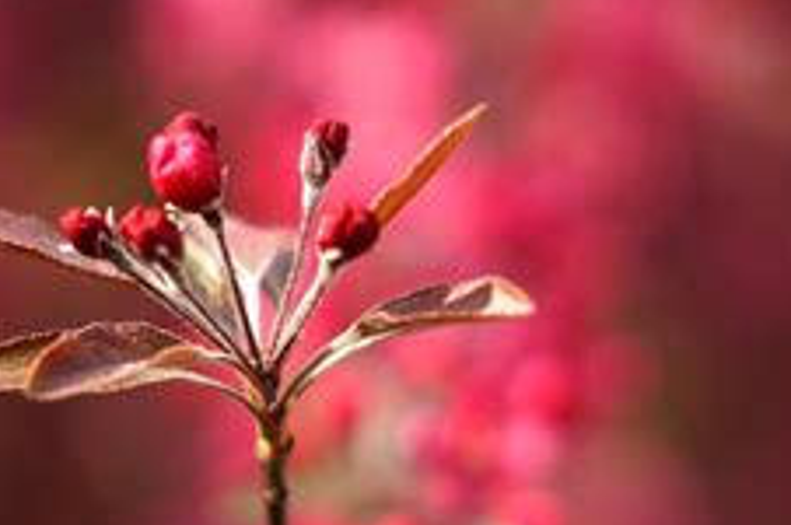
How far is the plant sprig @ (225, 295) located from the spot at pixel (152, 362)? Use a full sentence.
The 3D distance between the plant sprig @ (225, 295) and the spot at pixel (152, 362) comes to 3.6 centimeters.
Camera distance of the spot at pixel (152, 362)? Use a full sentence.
The spot at pixel (152, 362) appears at a camera distance of 35.2 centimeters.
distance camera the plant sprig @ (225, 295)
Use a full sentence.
The distance between the camera and the plant sprig @ (225, 295) comes out to 38.6 centimeters.
